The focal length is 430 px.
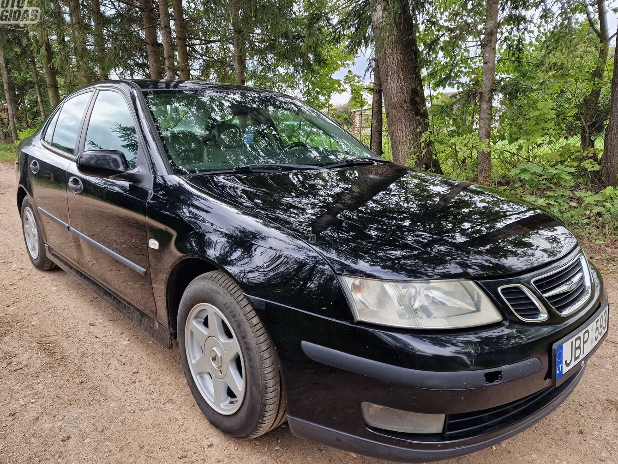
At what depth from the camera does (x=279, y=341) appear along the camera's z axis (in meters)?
1.67

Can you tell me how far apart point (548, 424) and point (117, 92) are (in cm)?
310

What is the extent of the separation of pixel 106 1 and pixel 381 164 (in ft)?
37.1

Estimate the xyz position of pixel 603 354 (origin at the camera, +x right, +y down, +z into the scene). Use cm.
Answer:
(186, 77, 274)

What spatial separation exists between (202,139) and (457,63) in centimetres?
569

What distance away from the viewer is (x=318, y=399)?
1.63m

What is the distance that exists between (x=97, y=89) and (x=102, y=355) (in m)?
1.85

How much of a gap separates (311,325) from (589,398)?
5.71 ft

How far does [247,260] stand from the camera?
1.78 meters

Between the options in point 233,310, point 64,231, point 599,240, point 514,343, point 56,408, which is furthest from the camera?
point 599,240

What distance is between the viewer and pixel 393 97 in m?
6.49

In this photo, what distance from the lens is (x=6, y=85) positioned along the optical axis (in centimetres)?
2034

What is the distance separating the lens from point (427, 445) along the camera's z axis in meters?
1.52

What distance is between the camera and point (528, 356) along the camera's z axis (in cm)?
154

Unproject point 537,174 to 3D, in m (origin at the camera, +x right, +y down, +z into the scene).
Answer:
(2.95, -0.75, 5.62)

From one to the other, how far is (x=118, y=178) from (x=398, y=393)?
1874 mm

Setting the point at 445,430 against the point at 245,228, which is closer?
the point at 445,430

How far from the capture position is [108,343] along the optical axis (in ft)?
9.35

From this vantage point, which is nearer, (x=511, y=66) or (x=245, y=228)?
(x=245, y=228)

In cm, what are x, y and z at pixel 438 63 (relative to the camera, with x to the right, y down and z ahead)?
(210, -273, 708)

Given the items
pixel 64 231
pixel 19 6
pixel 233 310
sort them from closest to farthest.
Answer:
1. pixel 233 310
2. pixel 64 231
3. pixel 19 6

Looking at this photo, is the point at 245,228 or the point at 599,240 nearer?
the point at 245,228

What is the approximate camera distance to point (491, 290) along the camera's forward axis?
5.18 feet
